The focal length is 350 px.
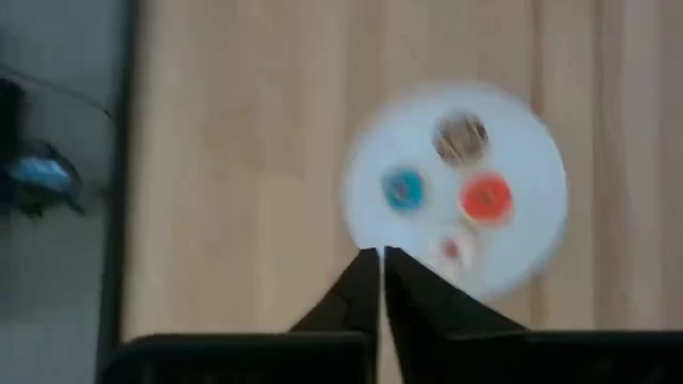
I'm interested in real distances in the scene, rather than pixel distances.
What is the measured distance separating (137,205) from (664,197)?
0.562 metres

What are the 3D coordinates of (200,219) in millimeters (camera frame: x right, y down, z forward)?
(-177, 29, 422)

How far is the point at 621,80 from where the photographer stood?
0.285 m

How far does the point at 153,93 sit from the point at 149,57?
0.164 feet

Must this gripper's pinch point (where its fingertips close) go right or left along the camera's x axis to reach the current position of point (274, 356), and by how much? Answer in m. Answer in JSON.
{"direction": "left", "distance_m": 0.017}

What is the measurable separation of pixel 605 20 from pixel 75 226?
5.518 feet

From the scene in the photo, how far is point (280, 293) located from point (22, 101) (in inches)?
74.11

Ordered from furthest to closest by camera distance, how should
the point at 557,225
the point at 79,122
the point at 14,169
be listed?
the point at 79,122 > the point at 14,169 > the point at 557,225

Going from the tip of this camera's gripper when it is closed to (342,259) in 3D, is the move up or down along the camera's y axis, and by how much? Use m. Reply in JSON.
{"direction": "down", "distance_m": 0.048}

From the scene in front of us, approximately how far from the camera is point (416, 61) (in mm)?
341

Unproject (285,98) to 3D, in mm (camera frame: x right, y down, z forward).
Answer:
(-66, -109, 387)

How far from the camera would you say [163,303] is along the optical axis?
43.9 cm

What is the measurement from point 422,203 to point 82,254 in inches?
58.96

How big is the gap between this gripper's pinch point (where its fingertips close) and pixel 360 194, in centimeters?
23.7

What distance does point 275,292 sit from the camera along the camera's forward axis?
38.6cm

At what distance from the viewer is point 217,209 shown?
1.359ft

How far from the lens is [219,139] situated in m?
0.416

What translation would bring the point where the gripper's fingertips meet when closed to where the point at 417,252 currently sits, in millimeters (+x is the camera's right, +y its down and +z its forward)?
(60, 35, 219)

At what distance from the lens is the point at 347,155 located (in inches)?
14.11

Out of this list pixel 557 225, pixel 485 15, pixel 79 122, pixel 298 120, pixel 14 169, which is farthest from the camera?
pixel 79 122

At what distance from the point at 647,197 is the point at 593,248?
0.056 m

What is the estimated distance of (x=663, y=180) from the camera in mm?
274

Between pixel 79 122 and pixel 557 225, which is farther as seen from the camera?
pixel 79 122

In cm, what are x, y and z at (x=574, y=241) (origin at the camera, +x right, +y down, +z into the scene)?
(19.7, 3.9, 29.3)

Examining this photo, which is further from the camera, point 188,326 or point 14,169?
point 14,169

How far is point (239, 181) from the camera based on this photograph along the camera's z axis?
40.5 cm

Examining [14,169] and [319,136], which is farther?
[14,169]
